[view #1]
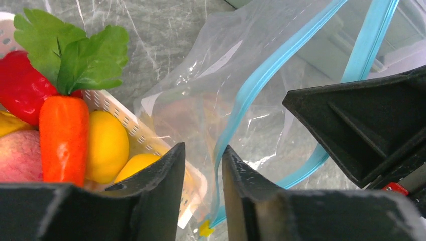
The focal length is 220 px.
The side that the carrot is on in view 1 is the left.
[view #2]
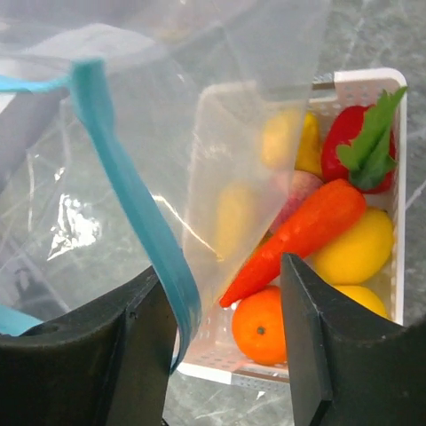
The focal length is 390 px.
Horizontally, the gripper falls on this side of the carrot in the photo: left
